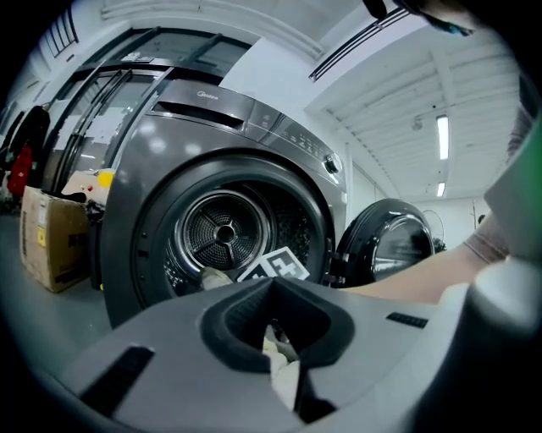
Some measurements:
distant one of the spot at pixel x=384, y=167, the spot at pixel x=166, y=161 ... the spot at pixel x=384, y=167
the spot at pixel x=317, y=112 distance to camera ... 156.6 cm
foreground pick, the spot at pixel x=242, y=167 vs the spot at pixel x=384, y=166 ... the spot at pixel x=242, y=167
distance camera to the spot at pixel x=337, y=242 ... 35.9 cm
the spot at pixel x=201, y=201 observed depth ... 60.5 cm
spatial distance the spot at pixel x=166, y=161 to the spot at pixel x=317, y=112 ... 221.6 cm
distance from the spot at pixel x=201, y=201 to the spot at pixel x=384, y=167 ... 415.7 cm
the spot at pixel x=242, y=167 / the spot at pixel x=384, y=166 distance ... 405.7 cm
